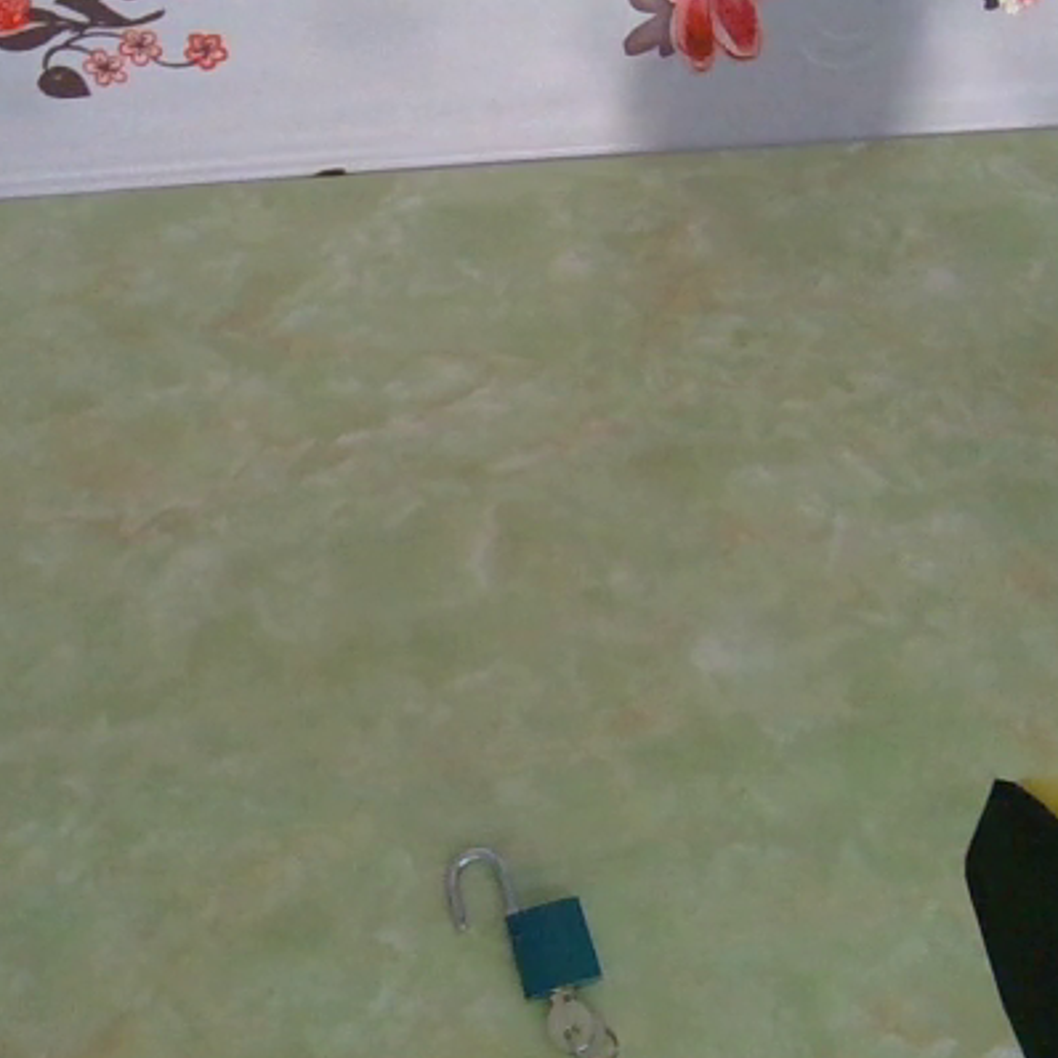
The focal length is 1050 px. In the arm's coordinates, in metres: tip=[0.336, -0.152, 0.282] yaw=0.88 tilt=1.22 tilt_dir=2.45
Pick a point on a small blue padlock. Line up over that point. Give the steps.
Small blue padlock: at (551, 942)
Spot straight below the gripper: below the image
Offset right in the image ≈ 0.028 m
Offset up in the image ≈ 0.054 m
Image right, in the arm's axes = (cos(yaw), sin(yaw)) = (cos(0.88), sin(0.88)) = (0.637, 0.771)
Image up, in the arm's axes = (-sin(yaw), cos(yaw)) = (-0.771, 0.637)
Move = offset right × image right + offset up × image up = 0.028 × (0.637, 0.771) + 0.054 × (-0.771, 0.637) = (-0.024, 0.056) m
New position = tip + move = (0.336, -0.152) + (-0.024, 0.056) = (0.312, -0.096) m
Length of the move = √((-0.024)² + 0.056²) = 0.061 m
Lined up already (within 0.02 m)? 0.061 ≥ 0.02, so no
